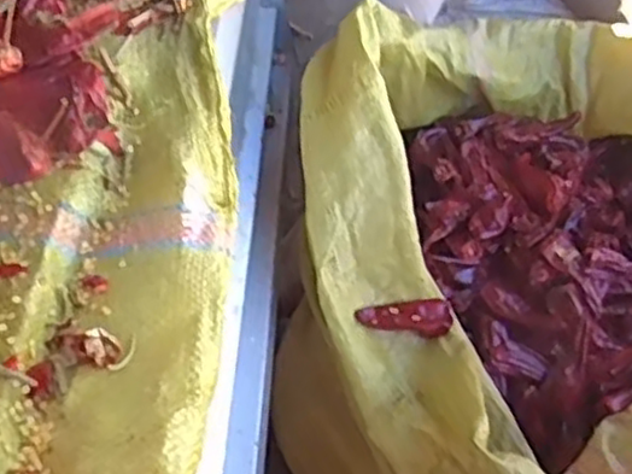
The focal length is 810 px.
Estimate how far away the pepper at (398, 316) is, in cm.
77.5
